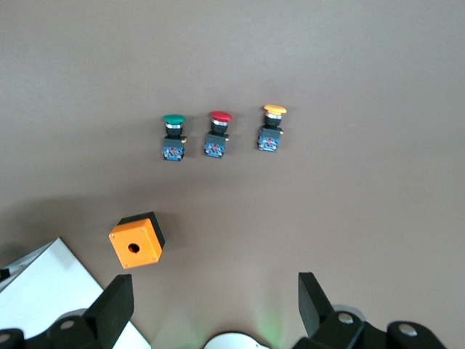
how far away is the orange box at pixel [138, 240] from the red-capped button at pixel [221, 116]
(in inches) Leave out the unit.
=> 11
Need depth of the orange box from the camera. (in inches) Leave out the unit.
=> 20
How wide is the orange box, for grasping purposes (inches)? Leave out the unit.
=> 4
